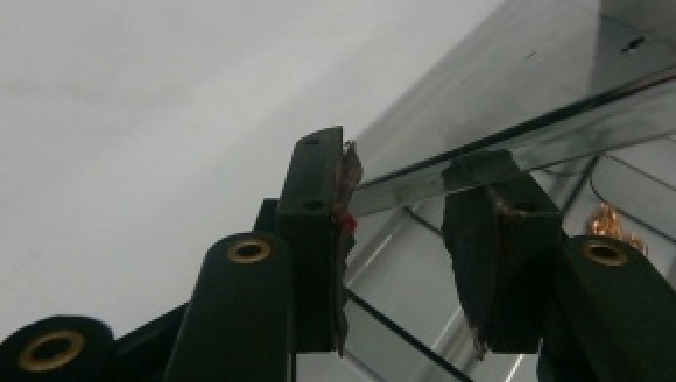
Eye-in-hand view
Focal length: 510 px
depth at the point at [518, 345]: 3.3 in
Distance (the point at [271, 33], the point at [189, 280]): 5.9 in
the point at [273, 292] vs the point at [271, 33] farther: the point at [271, 33]
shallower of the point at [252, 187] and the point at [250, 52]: the point at [252, 187]
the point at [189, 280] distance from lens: 7.5 in
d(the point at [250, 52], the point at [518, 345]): 8.8 in
